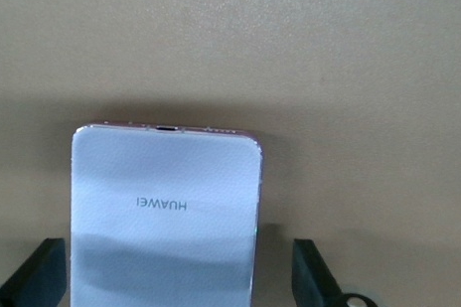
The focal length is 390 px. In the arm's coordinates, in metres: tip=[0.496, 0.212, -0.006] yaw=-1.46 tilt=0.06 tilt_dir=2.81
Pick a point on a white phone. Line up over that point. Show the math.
White phone: at (166, 197)
Going straight down, the gripper lands at: (179, 248)
Offset right in the image ≈ -0.004 m
Offset up in the image ≈ 0.028 m
Image right, in the arm's axes = (cos(yaw), sin(yaw)) = (cos(-1.46), sin(-1.46)) = (0.111, -0.994)
Image up, in the arm's axes = (-sin(yaw), cos(yaw)) = (0.994, 0.111)
Move = offset right × image right + offset up × image up = -0.004 × (0.111, -0.994) + 0.028 × (0.994, 0.111) = (0.027, 0.007) m
Target = tip + move = (0.496, 0.212) + (0.027, 0.007) = (0.523, 0.219) m
Length of the move = √(0.027² + 0.007²) = 0.028 m
Lined up already (within 0.02 m)? 0.028 ≥ 0.02, so no
